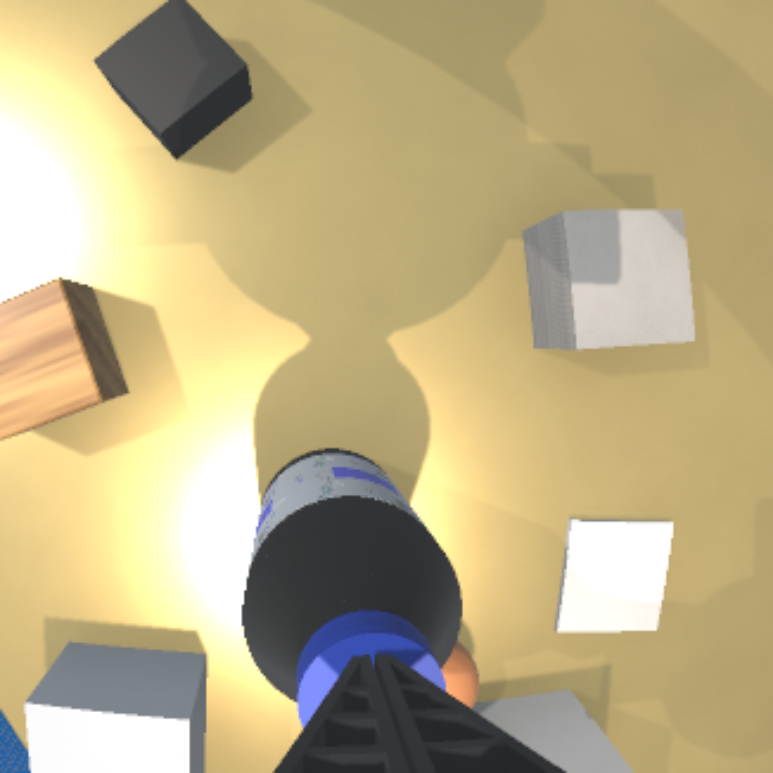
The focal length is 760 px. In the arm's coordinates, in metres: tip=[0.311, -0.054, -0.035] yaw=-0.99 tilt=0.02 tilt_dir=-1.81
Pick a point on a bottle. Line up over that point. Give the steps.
Bottle: pixel (345, 577)
Where the gripper would land: (368, 670)
Offset right in the picture ≈ -0.002 m
Offset up in the picture ≈ 0.011 m
Picture right, in the arm's axes = (cos(yaw), sin(yaw)) = (cos(-0.99), sin(-0.99)) = (0.549, -0.836)
Picture up, in the arm's axes = (-sin(yaw), cos(yaw)) = (0.836, 0.549)
Move = offset right * picture right + offset up * picture up = -0.002 * (0.549, -0.836) + 0.011 * (0.836, 0.549) = (0.008, 0.008) m
Goal = tip + move = (0.311, -0.054) + (0.008, 0.008) = (0.319, -0.046) m
Length of the move = sqrt(0.008^2 + 0.008^2) = 0.011 m
Lined up already (within 0.02 m)? 0.011 < 0.02, so yes
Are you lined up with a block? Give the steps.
Block: pixel (119, 745)
Where the gripper would land: (368, 670)
Offset right in the picture ≈ -0.078 m
Offset up in the picture ≈ -0.075 m
Picture right, in the arm's axes = (cos(yaw), sin(yaw)) = (cos(-0.99), sin(-0.99)) = (0.549, -0.836)
Picture up, in the arm's axes = (-sin(yaw), cos(yaw)) = (0.836, 0.549)
Move = offset right * picture right + offset up * picture up = -0.078 * (0.549, -0.836) + (-0.075) * (0.836, 0.549) = (-0.106, 0.024) m
Goal = tip + move = (0.311, -0.054) + (-0.106, 0.024) = (0.205, -0.030) m
Length of the move = sqrt((-0.106)^2 + 0.024^2) = 0.109 m
Lined up (within 0.02 m)? 0.109 >= 0.02, so no
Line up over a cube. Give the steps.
Cube: pixel (39, 359)
Where the gripper would land: (368, 670)
Offset right in the picture ≈ -0.100 m
Offset up in the picture ≈ 0.062 m
Picture right, in the arm's axes = (cos(yaw), sin(yaw)) = (cos(-0.99), sin(-0.99)) = (0.549, -0.836)
Picture up, in the arm's axes = (-sin(yaw), cos(yaw)) = (0.836, 0.549)
Move = offset right * picture right + offset up * picture up = -0.100 * (0.549, -0.836) + 0.062 * (0.836, 0.549) = (-0.003, 0.118) m
Goal = tip + move = (0.311, -0.054) + (-0.003, 0.118) = (0.308, 0.064) m
Length of the move = sqrt((-0.003)^2 + 0.118^2) = 0.118 m
Lined up already (within 0.02 m)? 0.118 >= 0.02, so no
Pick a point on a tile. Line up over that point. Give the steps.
Tile: pixel (612, 575)
Where the gripper would land: (368, 670)
Offset right in the picture ≈ 0.124 m
Offset up in the picture ≈ -0.036 m, after correcting for the viewing angle (in raw pixels, the point is above the landing spot)
Picture right, in the arm's axes = (cos(yaw), sin(yaw)) = (cos(-0.99), sin(-0.99)) = (0.549, -0.836)
Picture up, in the arm's axes = (-sin(yaw), cos(yaw)) = (0.836, 0.549)
Move = offset right * picture right + offset up * picture up = 0.124 * (0.549, -0.836) + (-0.036) * (0.836, 0.549) = (0.038, -0.123) m
Goal = tip + move = (0.311, -0.054) + (0.038, -0.123) = (0.349, -0.177) m
Length of the move = sqrt(0.038^2 + (-0.123)^2) = 0.129 m
Lined up already (within 0.02 m)? 0.129 >= 0.02, so no
